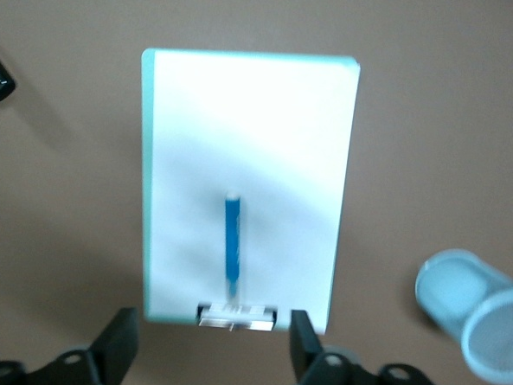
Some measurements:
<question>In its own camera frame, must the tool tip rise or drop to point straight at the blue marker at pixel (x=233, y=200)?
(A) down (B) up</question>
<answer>B</answer>
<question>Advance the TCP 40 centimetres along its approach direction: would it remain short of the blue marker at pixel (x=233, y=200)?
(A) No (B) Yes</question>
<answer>A</answer>
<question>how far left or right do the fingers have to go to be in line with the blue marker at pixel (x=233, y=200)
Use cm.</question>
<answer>right 0.7 centimetres</answer>
